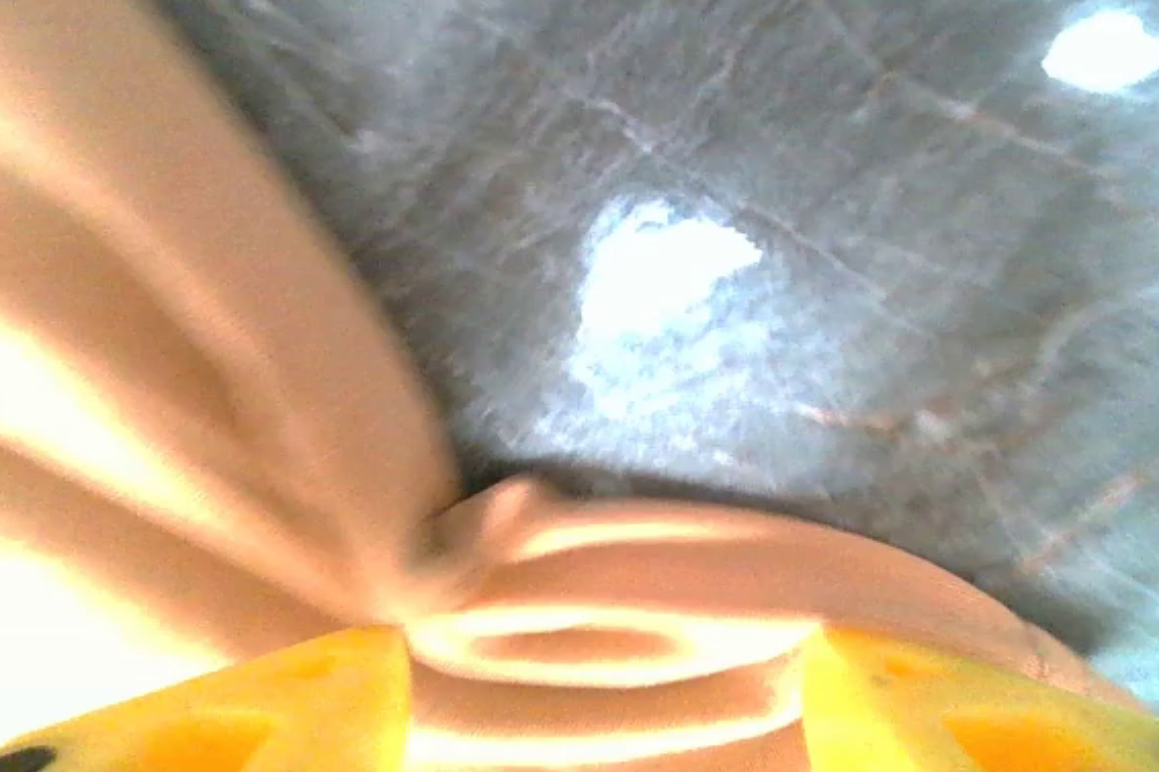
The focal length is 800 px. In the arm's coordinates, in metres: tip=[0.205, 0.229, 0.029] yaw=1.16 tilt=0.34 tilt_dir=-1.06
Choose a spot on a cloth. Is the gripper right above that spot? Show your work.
Cloth: at (195, 463)
Spot straight below the gripper: (608, 641)
Gap right in the picture ≈ -0.042 m
Gap up in the picture ≈ 0.026 m
Picture right, in the arm's axes = (cos(yaw), sin(yaw)) = (cos(1.16), sin(1.16)) = (0.399, 0.917)
Picture up, in the arm's axes = (-sin(yaw), cos(yaw)) = (-0.917, 0.399)
Move = gap right · picture right + gap up · picture up = -0.042 · (0.399, 0.917) + 0.026 · (-0.917, 0.399) = (-0.041, -0.028) m
Target = tip + move = (0.205, 0.229) + (-0.041, -0.028) = (0.164, 0.201) m
Length of the move = √((-0.041)² + (-0.028)²) = 0.050 m
Lined up (within 0.02 m)? 0.050 ≥ 0.02, so no
